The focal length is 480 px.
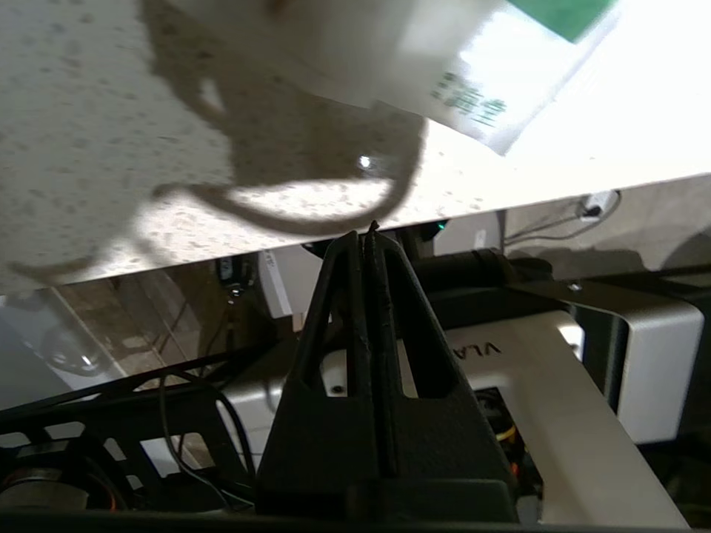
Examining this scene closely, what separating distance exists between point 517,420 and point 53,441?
367 millimetres

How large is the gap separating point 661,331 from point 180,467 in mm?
400

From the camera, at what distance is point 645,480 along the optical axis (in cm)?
26.2

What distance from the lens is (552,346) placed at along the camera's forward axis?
354mm

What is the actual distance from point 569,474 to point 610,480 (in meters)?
0.02

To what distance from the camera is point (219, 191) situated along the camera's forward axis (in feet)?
0.62

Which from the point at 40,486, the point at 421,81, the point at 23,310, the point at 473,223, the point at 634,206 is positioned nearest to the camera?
the point at 421,81

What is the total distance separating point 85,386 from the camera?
2.185 feet

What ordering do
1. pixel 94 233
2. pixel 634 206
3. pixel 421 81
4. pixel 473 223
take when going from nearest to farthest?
pixel 421 81 → pixel 94 233 → pixel 473 223 → pixel 634 206

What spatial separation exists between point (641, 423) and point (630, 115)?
33.2cm

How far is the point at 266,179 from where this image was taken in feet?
0.62

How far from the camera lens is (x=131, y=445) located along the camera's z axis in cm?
39.3

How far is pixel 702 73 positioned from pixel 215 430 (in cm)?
37.2

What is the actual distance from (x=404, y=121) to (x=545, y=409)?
0.22 metres

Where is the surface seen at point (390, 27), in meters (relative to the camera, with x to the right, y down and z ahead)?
(0.011, -0.075, 0.151)

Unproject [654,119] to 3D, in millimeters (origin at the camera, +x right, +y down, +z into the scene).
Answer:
(116, -57, 195)

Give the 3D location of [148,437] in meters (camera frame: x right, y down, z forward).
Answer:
(-0.173, 0.143, 0.390)

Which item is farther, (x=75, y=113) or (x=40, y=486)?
(x=40, y=486)

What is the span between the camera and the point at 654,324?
0.37m

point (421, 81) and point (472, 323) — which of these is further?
point (472, 323)

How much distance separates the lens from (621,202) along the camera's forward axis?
1542 mm

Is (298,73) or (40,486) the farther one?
(40,486)

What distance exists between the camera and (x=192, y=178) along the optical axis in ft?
0.60
